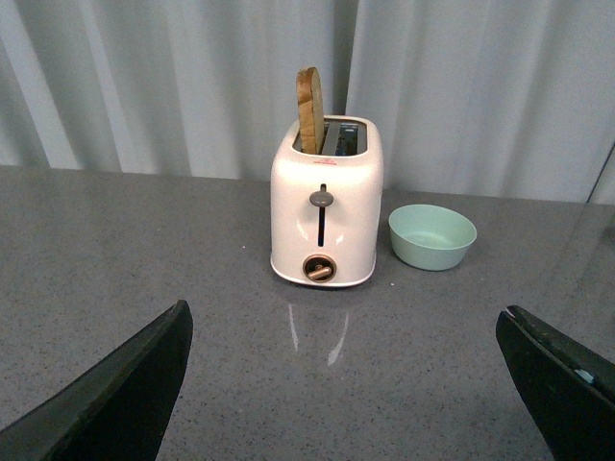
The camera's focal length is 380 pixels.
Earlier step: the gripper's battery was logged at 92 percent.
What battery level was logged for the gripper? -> 92 percent
Depth of the surface at column 584, row 209 from the viewer in m? Number only. -> 0.689
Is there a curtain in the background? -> Yes, a light grey curtain hangs across the back.
From this vantage point, how far off is the toaster at column 326, row 216 in m? Number only. -> 0.407
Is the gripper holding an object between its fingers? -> No, there is nothing gripped between its fingers.
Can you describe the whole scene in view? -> A pale toaster with a slice of bread sticking up out of it stands on a dark grey surface, with a small mint-green bowl beside it. A light grey curtain hangs behind them. Two dark gripper fingers reach in from the lower left and lower right.
